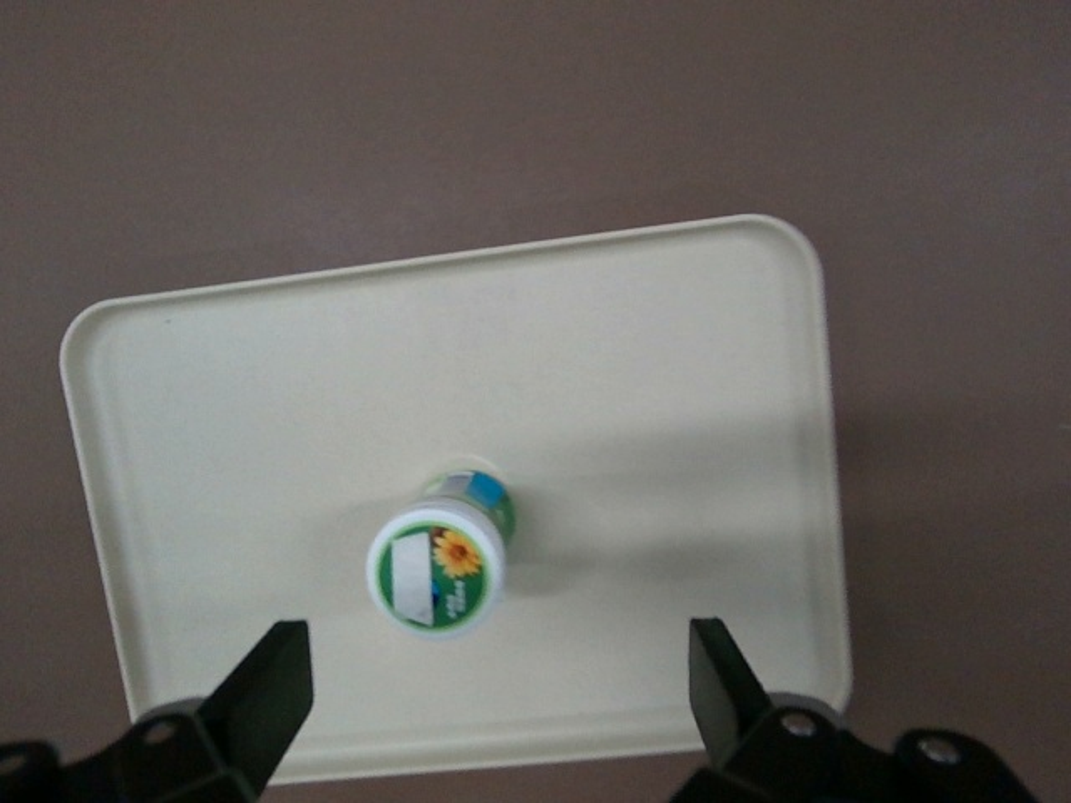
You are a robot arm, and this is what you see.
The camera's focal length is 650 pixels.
Prompt: Could you tell me the width of the tray (cm)? Roughly is fine. Reply in plain English.
Response: That'd be about 27 centimeters.

Prompt: Give the true size of the tray along its longest axis. Give it in cm. Roughly is fine. Reply in plain English.
Response: 38 centimeters.

